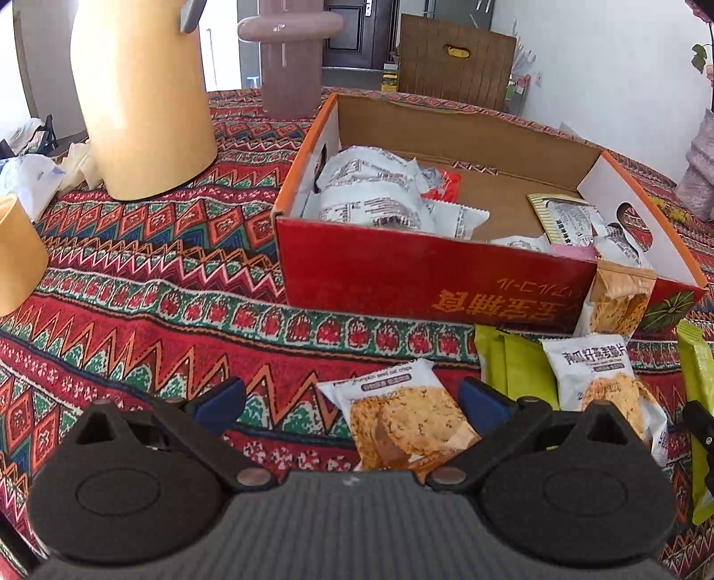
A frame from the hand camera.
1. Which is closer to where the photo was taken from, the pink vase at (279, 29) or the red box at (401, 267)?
The red box
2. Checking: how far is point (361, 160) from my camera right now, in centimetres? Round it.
22 cm
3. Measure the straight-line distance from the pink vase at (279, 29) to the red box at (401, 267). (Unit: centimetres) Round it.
37 cm
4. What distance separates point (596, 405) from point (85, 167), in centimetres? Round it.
49 cm
